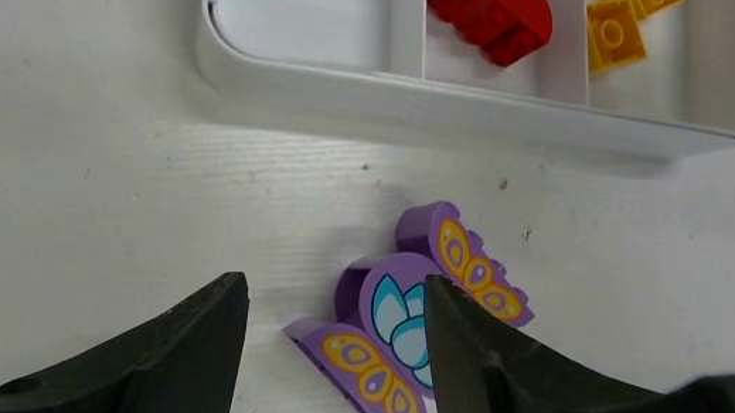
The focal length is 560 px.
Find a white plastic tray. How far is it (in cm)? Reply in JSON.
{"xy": [317, 23], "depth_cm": 23.4}
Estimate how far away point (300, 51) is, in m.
0.230
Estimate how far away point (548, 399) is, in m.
0.064
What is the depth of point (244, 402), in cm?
21.5
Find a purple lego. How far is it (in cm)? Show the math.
Pixel: (431, 231)
Edge pixels: (405, 213), (525, 295)
Span in pixels = sqrt((525 - 405)**2 + (295 - 213)**2) = 145 px
Real span ~ 6.1 cm
Depth = focal length * real span / span in pixels = 560 * 6.1 / 145 = 23.6 cm
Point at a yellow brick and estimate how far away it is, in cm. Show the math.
Pixel: (616, 40)
Edge pixels: (601, 1), (619, 66)
Span in pixels = sqrt((619 - 601)**2 + (66 - 1)**2) = 67 px
Real span ~ 3.2 cm
Depth = focal length * real span / span in pixels = 560 * 3.2 / 67 = 26.7 cm
